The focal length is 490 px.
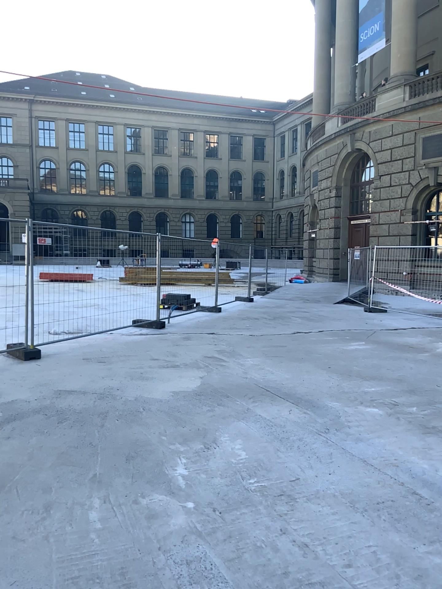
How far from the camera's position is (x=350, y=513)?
9.85ft

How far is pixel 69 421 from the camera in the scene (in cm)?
436

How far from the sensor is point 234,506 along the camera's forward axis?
305 centimetres

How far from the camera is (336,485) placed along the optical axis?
11.0 feet

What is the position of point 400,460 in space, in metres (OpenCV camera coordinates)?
(1.40, 1.33, 3.79)

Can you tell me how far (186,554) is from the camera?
100 inches

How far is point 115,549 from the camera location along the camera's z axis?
2574 mm

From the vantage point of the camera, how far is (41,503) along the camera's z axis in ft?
9.84

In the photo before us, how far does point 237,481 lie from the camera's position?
3.38 meters

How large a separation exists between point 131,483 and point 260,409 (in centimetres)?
188

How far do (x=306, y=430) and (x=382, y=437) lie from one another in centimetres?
65

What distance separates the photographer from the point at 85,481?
3.31 meters

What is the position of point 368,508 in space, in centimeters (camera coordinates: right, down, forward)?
(93, 138, 306)

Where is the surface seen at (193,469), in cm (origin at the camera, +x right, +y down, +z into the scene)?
(-19, 131, 354)
